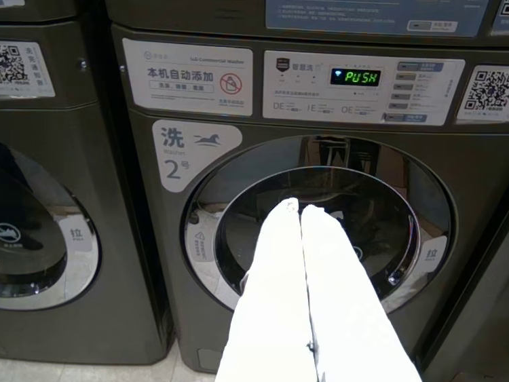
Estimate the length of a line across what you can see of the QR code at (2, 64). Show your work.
Physical size ≈ 5.8 cm
Endpoints: (2, 83), (3, 45)
Size in pixels = √((3 - 2)² + (83 - 45)²) = 38 px
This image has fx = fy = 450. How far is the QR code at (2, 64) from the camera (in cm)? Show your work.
Depth = focal length × physical size / size in pixels = 450 × 5.8 / 38 = 68.7 cm
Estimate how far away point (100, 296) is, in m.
1.088
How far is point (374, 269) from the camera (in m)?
0.950
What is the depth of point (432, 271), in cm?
93.4
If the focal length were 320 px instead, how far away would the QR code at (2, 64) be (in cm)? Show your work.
Depth = focal length × physical size / size in pixels = 320 × 5.8 / 38 = 48.8 cm
